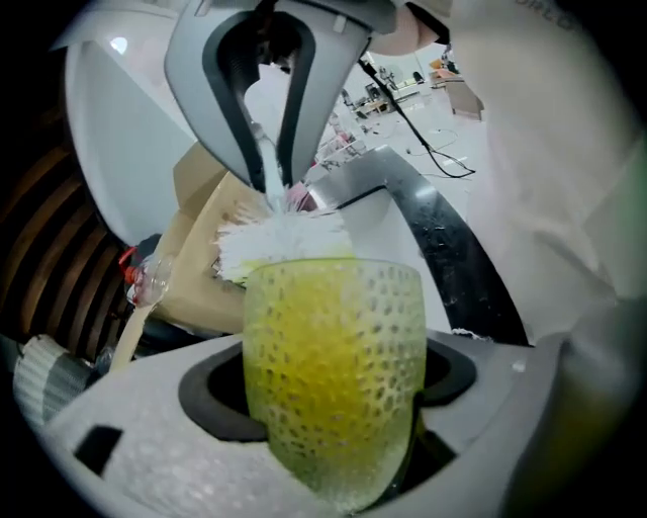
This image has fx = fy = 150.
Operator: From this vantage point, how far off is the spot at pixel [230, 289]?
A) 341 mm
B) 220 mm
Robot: A)
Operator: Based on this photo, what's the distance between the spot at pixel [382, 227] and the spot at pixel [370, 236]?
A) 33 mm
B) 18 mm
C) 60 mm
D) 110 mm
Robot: A)
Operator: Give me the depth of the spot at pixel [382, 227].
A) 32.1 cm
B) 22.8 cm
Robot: A)
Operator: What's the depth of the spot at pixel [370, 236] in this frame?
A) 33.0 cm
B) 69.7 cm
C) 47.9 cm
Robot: A)
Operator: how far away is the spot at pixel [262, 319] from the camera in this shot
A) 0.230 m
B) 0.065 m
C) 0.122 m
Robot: B)
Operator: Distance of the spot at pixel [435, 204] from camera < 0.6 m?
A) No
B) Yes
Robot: B)
